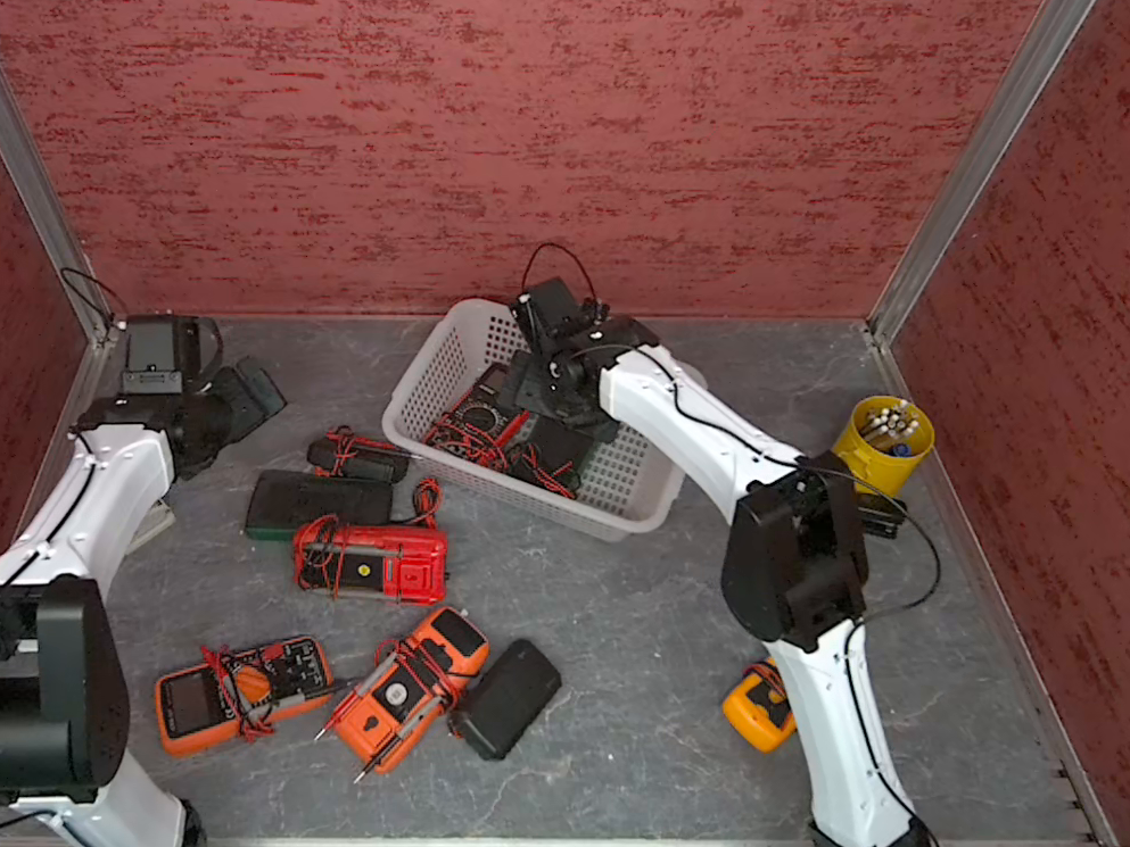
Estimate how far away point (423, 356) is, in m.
1.055
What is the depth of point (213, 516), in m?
1.017
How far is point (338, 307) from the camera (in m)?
1.258
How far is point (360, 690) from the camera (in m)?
0.840
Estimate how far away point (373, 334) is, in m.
1.227
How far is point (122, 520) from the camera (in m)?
0.562
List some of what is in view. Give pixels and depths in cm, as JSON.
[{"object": "black flat multimeter", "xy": [512, 691], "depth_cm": 85.6}, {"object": "orange grey multimeter", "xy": [216, 702], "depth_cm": 82.9}, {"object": "orange multimeter with probes", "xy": [410, 682], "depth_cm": 84.5}]
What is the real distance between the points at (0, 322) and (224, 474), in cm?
33.0
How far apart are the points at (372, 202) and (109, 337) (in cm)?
46.2
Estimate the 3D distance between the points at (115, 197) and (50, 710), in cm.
81.9
